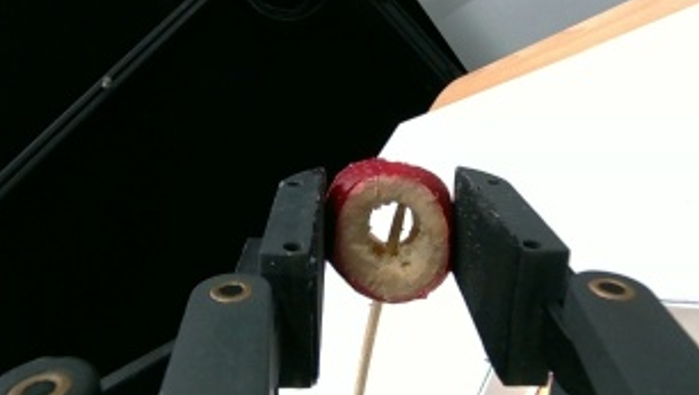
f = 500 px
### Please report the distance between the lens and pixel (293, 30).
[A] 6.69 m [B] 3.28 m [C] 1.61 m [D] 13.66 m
[C]

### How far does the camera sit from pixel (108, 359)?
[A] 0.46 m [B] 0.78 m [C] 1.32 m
[C]

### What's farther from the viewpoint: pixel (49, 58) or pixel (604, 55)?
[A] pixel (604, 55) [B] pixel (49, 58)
[B]

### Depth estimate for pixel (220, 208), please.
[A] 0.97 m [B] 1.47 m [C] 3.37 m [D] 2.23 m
[B]

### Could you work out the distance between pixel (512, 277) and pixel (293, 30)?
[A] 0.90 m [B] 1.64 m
[B]

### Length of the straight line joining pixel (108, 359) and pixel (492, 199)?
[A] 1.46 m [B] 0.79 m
[A]

